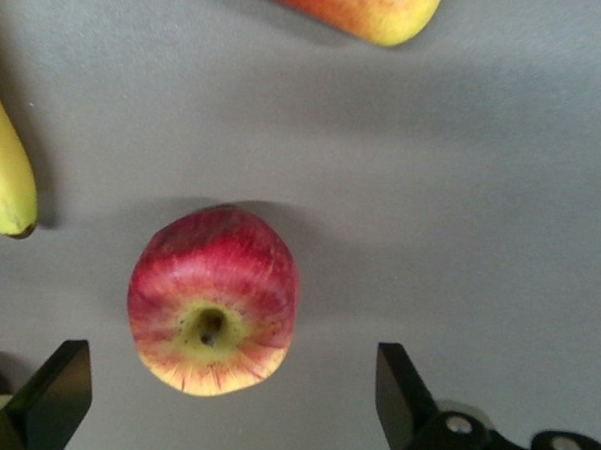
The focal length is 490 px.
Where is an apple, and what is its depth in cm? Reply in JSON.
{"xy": [213, 287], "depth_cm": 17.5}
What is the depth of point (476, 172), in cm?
22.5
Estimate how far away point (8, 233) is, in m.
0.211
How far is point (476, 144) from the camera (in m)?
0.221
